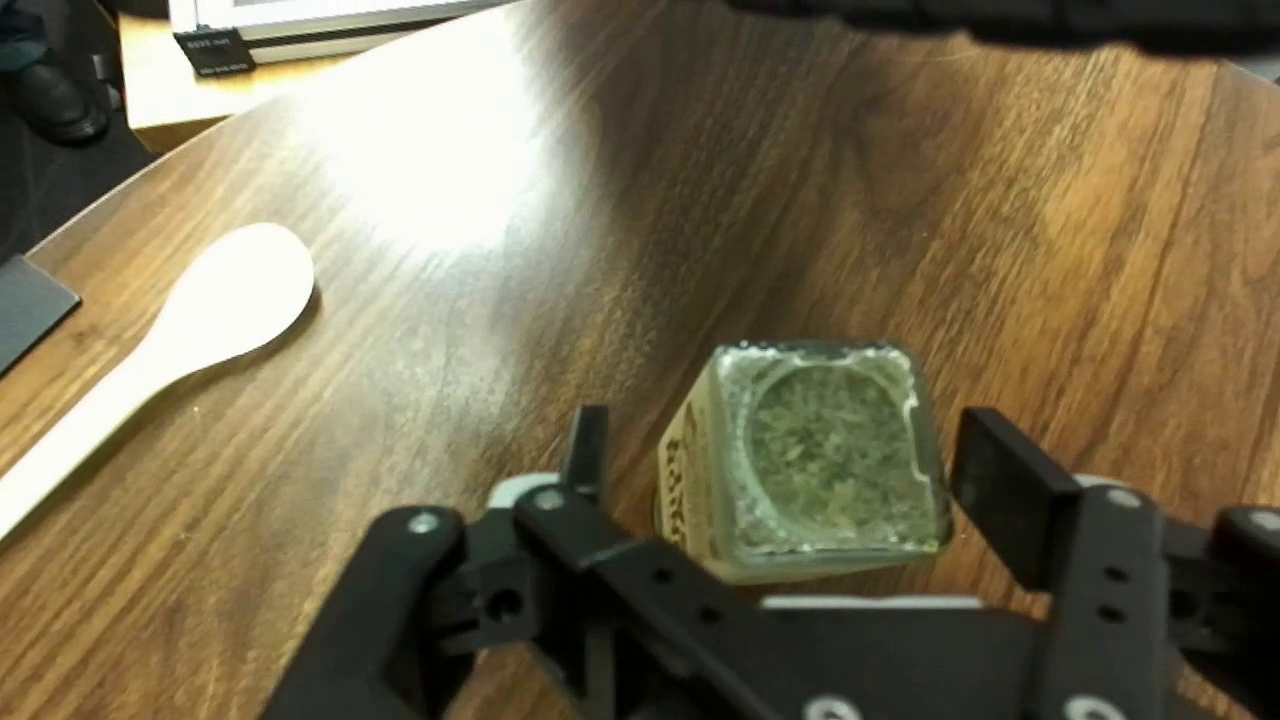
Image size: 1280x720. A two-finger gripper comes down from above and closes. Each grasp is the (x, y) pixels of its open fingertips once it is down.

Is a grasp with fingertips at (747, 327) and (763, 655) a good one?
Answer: Yes

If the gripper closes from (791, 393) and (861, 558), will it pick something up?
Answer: No

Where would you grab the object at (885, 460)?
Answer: [[742, 316], [801, 671]]

